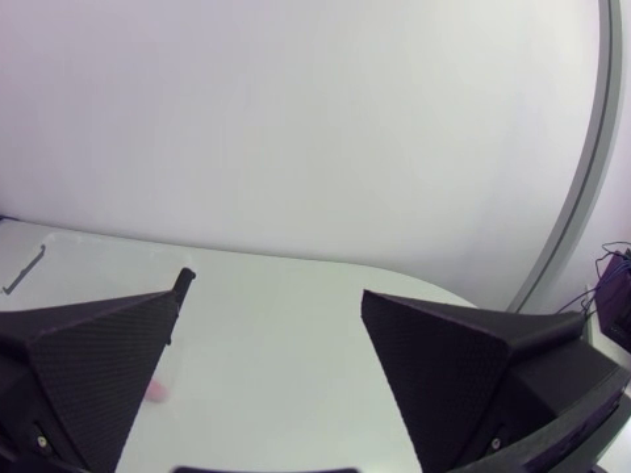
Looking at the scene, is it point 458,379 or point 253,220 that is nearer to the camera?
point 458,379

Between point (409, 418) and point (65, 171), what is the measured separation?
0.83m

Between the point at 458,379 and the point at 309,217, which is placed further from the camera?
the point at 309,217

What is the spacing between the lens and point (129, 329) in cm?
6.4

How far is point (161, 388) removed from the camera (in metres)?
0.38

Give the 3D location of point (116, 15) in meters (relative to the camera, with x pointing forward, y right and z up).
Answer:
(0.364, -0.372, 0.436)

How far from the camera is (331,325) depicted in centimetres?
55.9

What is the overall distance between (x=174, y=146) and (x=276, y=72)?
0.26m

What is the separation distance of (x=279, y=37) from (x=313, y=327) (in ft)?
1.76

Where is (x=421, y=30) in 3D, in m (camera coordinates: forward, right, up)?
(0.443, 0.216, 0.380)

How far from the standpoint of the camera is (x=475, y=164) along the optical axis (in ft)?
2.01

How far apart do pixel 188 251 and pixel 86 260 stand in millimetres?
264

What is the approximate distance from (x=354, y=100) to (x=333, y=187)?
187mm

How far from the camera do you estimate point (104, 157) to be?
1.762 feet

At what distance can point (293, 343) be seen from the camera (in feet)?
1.67

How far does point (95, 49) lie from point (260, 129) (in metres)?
0.41

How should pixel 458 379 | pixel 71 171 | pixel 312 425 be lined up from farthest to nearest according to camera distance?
pixel 71 171
pixel 312 425
pixel 458 379

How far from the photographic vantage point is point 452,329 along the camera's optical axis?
0.196ft

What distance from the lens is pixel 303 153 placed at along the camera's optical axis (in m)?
0.58

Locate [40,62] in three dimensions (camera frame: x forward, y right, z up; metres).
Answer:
(0.373, -0.619, 0.403)

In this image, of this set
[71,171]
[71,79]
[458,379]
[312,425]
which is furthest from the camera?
[71,171]

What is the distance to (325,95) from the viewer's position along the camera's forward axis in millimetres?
512

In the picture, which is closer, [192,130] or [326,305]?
[192,130]
